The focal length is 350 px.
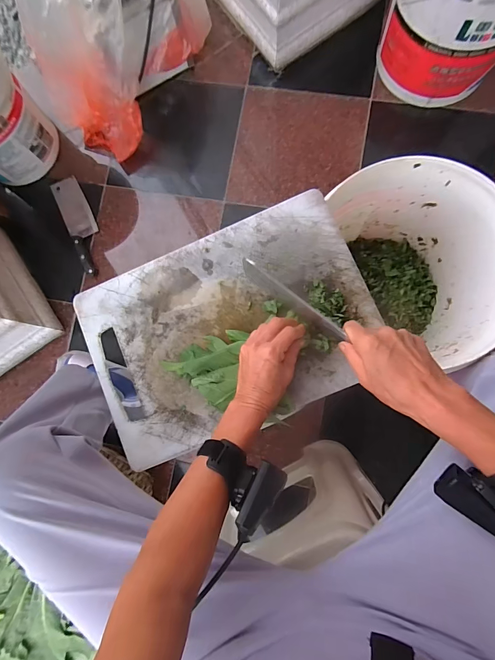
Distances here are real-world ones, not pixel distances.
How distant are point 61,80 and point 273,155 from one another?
50.8 centimetres

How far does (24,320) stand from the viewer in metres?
0.765

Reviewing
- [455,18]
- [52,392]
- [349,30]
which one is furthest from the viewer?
[349,30]

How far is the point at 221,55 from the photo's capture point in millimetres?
912

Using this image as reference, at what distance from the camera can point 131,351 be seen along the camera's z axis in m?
0.512

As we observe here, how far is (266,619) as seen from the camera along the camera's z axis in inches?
14.34

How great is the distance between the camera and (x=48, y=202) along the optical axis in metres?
0.956

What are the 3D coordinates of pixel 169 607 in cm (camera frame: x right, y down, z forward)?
(-6.0, 21.4, 26.8)

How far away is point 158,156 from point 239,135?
11.08 inches

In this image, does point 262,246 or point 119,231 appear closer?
point 262,246

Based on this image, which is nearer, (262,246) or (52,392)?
(262,246)

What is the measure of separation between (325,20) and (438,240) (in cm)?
61.5

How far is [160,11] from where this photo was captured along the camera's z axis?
2.359ft

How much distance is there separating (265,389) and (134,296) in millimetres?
252

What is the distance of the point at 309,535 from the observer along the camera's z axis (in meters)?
0.499

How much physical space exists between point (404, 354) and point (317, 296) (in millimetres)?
168

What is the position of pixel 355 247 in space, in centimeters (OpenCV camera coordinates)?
(23.5, -17.9, 75.5)

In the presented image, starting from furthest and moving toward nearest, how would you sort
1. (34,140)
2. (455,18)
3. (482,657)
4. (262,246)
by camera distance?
(34,140) → (455,18) → (262,246) → (482,657)

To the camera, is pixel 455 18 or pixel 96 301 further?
pixel 455 18

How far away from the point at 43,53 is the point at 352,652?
3.543ft

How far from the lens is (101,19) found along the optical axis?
26.63 inches

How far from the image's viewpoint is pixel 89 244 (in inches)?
34.19

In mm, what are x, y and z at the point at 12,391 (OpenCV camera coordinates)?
(-580, 152, 860)
